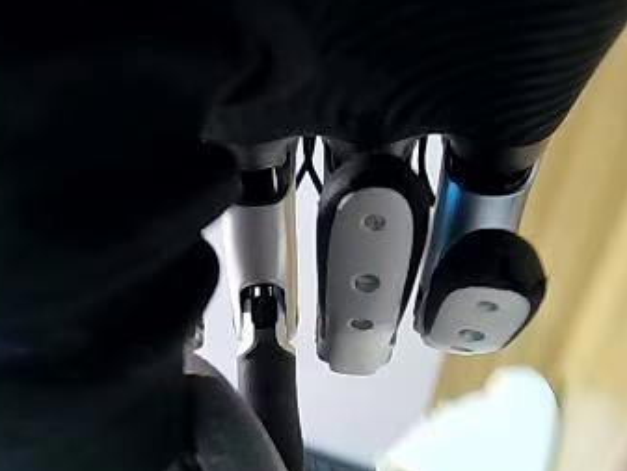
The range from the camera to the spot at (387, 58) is 6.5cm.
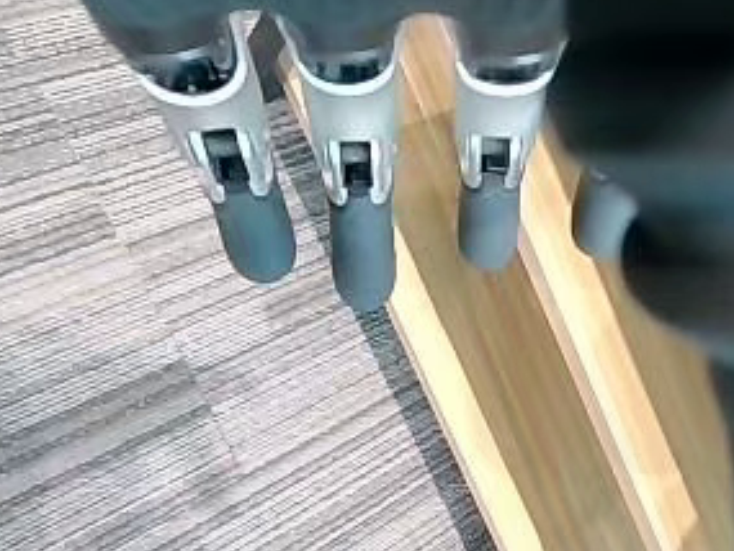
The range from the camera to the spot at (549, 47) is 11.6cm.
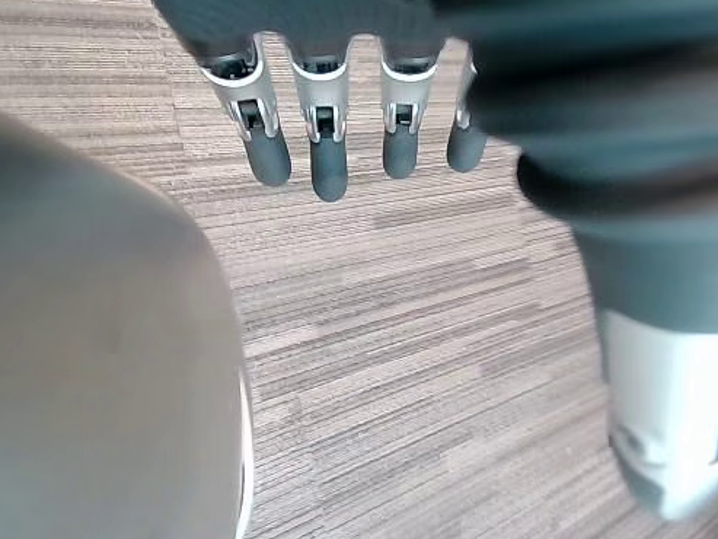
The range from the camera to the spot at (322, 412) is 59.5cm.
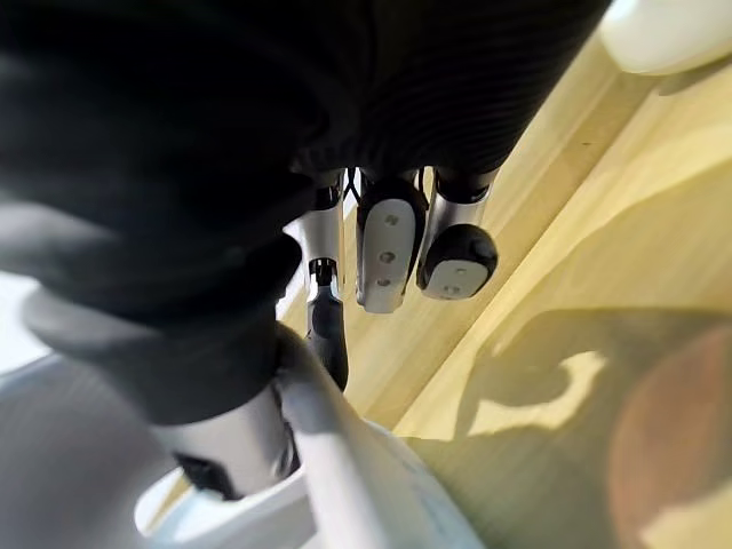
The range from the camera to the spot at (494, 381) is 10.8cm.
